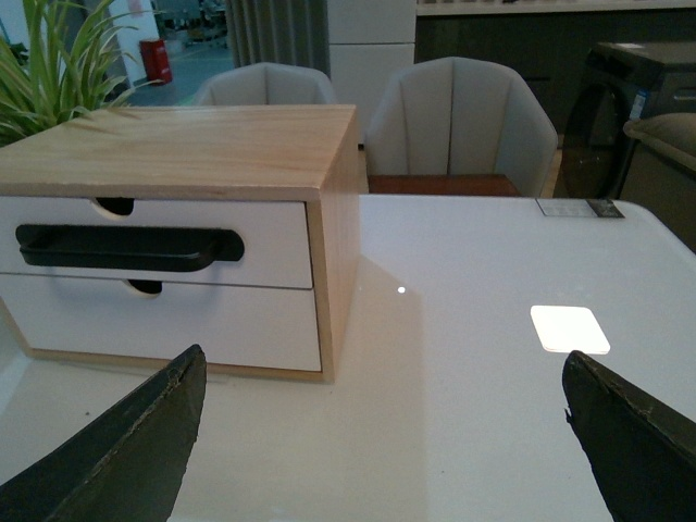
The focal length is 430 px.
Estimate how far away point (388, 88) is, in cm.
114.8
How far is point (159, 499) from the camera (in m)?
0.081
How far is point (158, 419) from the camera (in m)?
0.077
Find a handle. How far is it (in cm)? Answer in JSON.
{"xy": [124, 247], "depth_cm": 34.4}
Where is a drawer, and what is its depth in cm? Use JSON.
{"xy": [273, 234], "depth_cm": 34.4}
